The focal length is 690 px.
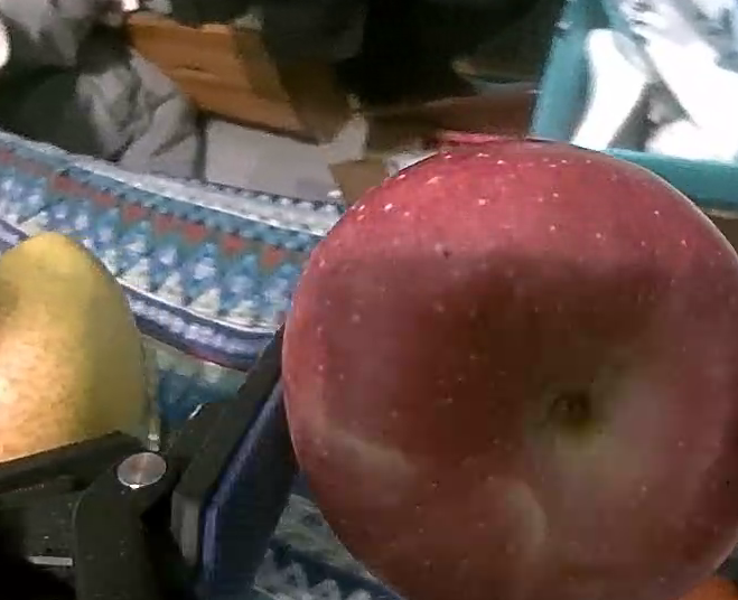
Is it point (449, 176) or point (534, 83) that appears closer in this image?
point (449, 176)

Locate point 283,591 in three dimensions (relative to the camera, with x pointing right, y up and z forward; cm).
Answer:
(-4.8, -14.7, 32.6)

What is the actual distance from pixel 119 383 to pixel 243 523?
3.30 inches

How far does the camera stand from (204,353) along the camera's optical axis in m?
0.431

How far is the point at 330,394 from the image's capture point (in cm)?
9.0

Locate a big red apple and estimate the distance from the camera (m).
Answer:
(532, 386), 0.084 m

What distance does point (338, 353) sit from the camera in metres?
0.089

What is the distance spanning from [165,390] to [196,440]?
358 millimetres

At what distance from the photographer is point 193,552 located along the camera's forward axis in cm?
7.8

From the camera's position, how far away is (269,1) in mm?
568

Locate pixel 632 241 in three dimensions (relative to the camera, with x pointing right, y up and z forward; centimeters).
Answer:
(3.3, 0.7, 8.2)

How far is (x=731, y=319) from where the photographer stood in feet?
0.270

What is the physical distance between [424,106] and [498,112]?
102 millimetres

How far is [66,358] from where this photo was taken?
15.0 cm

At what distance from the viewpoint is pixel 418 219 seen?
8.8 cm

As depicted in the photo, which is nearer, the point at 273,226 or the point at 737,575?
the point at 737,575

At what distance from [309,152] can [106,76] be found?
0.349 metres

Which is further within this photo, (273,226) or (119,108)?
(119,108)
